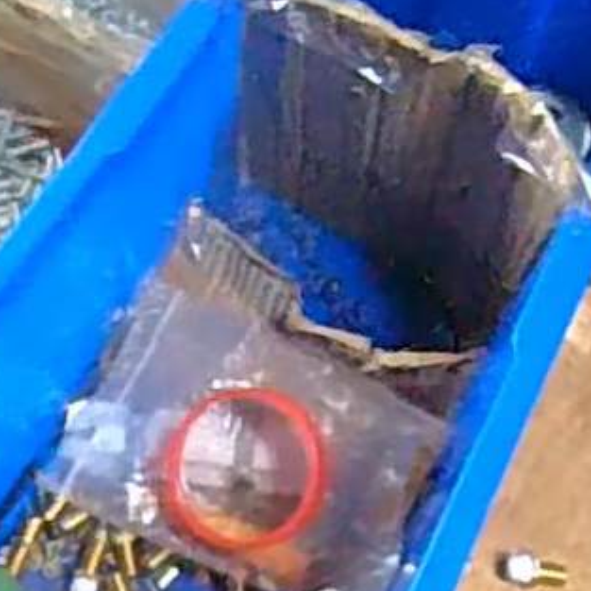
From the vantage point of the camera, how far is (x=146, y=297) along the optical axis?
0.572 metres

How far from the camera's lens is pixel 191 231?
570 millimetres

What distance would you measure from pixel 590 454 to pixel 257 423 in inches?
6.88

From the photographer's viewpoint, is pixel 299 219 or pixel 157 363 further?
pixel 299 219

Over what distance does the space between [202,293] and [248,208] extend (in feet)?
0.233

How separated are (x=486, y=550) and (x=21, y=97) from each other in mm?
335

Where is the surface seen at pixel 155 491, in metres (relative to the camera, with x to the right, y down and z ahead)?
(-0.060, 0.084, 0.529)

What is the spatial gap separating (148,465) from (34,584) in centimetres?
7.4

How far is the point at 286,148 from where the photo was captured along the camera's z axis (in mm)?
613

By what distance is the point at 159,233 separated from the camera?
560 millimetres

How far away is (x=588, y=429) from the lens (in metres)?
0.613

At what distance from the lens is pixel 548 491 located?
59.5cm

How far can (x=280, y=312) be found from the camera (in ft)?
1.795

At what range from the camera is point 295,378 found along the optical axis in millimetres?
537

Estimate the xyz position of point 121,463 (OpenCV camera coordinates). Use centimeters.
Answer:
(-7.8, 7.4, 54.5)

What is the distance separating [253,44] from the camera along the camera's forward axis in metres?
0.596

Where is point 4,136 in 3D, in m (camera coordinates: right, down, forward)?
(-0.160, -0.087, 0.653)

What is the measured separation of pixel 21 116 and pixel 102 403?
182 mm

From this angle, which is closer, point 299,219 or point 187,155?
point 187,155

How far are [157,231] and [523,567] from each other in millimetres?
229
